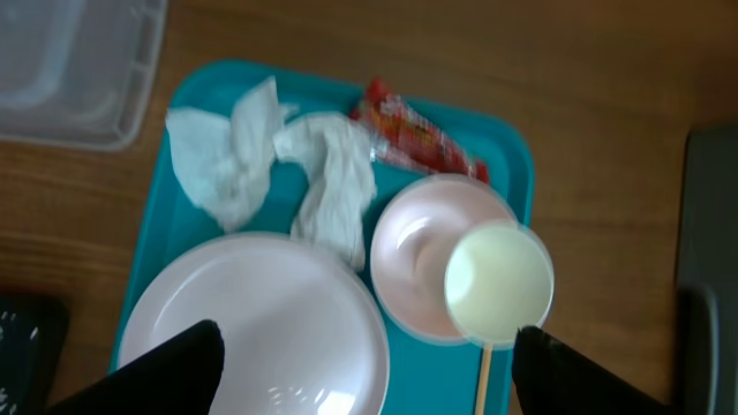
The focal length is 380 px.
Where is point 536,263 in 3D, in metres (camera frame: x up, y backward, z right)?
(-0.036, -0.246, 0.109)

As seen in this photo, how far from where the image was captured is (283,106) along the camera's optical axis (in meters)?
0.309

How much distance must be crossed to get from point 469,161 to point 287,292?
0.186 meters

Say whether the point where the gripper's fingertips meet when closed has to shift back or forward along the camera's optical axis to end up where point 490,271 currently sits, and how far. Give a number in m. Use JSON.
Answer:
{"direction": "forward", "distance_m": 0.146}

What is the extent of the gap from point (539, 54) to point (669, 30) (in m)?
0.158

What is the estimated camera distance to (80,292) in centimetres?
27.5

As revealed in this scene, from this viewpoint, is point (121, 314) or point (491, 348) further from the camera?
point (491, 348)

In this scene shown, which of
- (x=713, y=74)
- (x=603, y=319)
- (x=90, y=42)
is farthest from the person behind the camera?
(x=713, y=74)

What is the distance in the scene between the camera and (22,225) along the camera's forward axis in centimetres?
27.2

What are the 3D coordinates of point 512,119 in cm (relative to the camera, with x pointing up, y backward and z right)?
(8.4, -34.9, 13.3)

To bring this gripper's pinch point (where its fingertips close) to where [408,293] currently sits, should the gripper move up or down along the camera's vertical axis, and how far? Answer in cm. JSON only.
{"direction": "down", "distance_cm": 3.4}

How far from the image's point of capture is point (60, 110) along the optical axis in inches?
8.39

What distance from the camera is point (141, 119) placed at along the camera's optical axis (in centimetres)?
29.1

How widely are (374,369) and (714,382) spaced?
0.295 m

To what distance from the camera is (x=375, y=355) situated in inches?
11.81

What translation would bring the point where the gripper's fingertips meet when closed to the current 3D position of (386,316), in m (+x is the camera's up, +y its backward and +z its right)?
(-0.056, -0.219, 0.015)

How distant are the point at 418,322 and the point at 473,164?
14.1 cm

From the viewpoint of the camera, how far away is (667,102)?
0.382m

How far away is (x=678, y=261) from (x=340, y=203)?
347 millimetres

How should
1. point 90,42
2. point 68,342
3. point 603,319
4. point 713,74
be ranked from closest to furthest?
point 90,42 < point 68,342 < point 603,319 < point 713,74

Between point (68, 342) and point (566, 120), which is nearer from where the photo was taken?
point (68, 342)

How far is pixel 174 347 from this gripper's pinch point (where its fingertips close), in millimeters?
44

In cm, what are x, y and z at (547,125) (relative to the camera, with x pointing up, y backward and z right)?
(8.0, -35.5, 16.8)

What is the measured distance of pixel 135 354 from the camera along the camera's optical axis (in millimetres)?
260

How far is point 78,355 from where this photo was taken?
0.271 meters

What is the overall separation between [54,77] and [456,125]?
0.892ft

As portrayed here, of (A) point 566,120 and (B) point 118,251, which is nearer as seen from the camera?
(B) point 118,251
